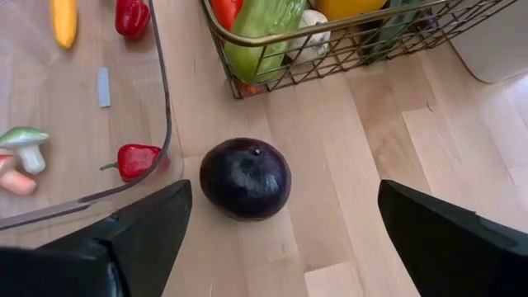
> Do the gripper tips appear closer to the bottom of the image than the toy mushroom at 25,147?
yes
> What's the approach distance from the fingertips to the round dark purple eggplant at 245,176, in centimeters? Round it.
around 7 centimeters
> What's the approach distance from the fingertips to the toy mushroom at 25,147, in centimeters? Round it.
around 9 centimeters
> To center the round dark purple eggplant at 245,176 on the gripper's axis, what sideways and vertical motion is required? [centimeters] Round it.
2 centimeters to the left, 3 centimeters down
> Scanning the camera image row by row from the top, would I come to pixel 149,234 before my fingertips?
no
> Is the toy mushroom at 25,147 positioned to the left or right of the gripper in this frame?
left
